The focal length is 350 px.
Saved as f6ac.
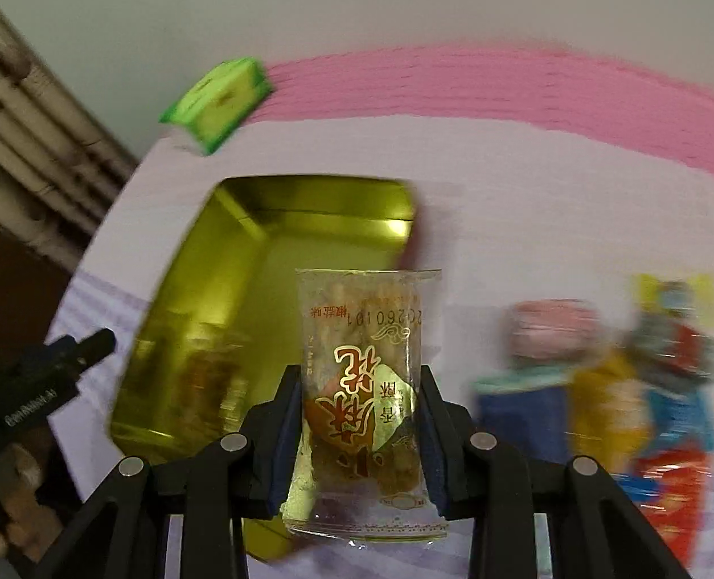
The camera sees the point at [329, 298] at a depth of twelve centimetres.
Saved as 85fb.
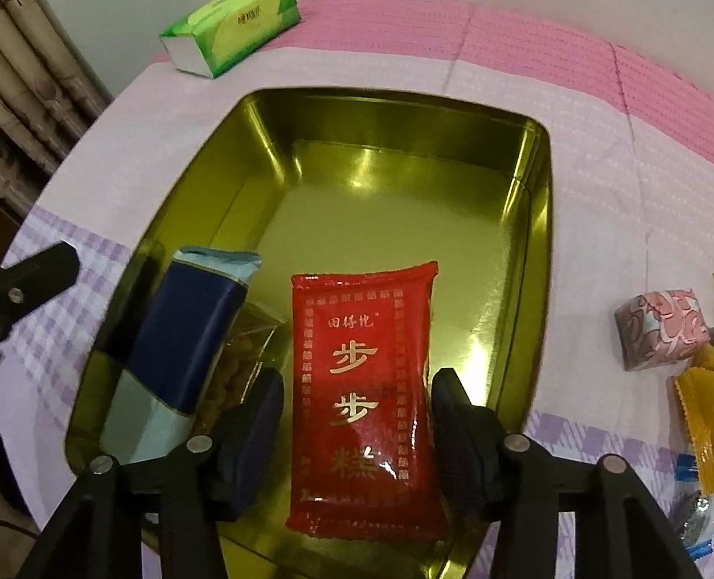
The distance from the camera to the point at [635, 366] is thirteen centimetres.
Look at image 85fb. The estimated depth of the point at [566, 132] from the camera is twenty centimetres.
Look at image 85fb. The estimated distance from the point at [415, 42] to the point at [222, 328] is thirty centimetres.
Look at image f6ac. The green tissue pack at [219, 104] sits thirty-eight centimetres from the camera.
